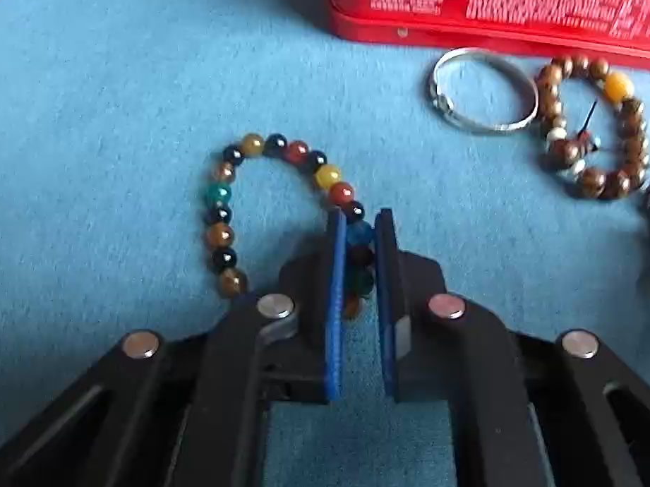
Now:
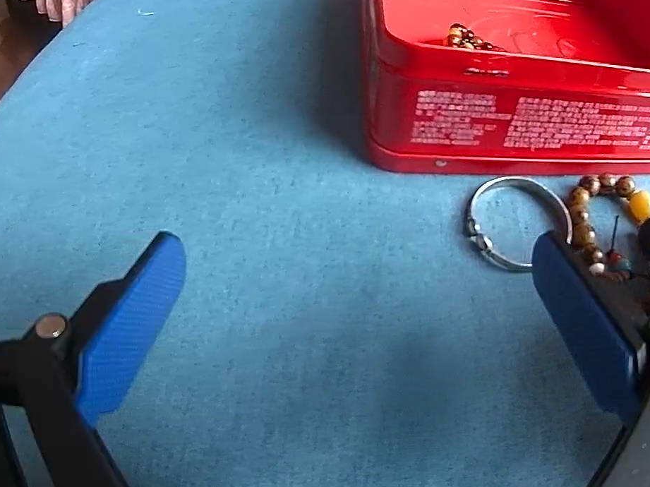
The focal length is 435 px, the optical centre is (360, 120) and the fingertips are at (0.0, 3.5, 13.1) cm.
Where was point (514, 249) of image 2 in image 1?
[478, 113]
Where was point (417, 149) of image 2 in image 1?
[377, 15]
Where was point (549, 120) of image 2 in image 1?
out of view
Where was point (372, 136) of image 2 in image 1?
[333, 5]
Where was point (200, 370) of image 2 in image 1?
[141, 219]
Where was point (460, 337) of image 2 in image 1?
[418, 191]
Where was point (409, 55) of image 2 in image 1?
out of view
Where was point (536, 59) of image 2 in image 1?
out of view
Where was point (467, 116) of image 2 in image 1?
out of view
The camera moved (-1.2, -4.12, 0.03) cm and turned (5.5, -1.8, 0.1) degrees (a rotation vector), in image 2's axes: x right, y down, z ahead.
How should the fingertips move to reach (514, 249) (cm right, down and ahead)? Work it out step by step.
In image 1: (478, 113)
Lens distortion: too large to triangulate
Depth ≈ 17.3 cm
Right of the camera ≈ 6.6 cm
Down from the camera ≈ 5.6 cm
From the fingertips = (right, down, depth) − fingertips = (6.6, 5.6, 17.3) − (0.0, 3.5, 13.1) = (6.6, 2.1, 4.2) cm
Would closing now pinch that exact spot? no
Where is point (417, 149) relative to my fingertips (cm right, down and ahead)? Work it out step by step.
In image 1: (377, 15)
Lens distortion: small
Without the rotation = (377, 15) rotated by (-5.5, 1.8, -0.1) degrees = (390, 58)
Parallax in y = 58 − 149 = -91 px
Pixels from centre = 58 − 120 = -62 px
Depth = (focal length × move down − pixels from centre × move ahead) / parallax = (435 × (-4.12) − (-62) × 0.03) / (-91) = (-1792.2 − (-1.86)) / (-91) = -1790.34 / (-91) = 19.7 cm
Right of the camera = (x − centre x) × depth / focal length = (417 − 360) × 19.7 / 435 = 2.6 cm
Down from the camera = (y − centre y) × depth / focal length = (149 − 120) × 19.7 / 435 = 1.3 cm
From the fingertips = (right, down, depth) − fingertips = (2.6, 1.3, 19.7) − (0.0, 3.5, 13.1) = (2.6, -2.2, 6.6) cm
Would closing now pinch that exact spot? no
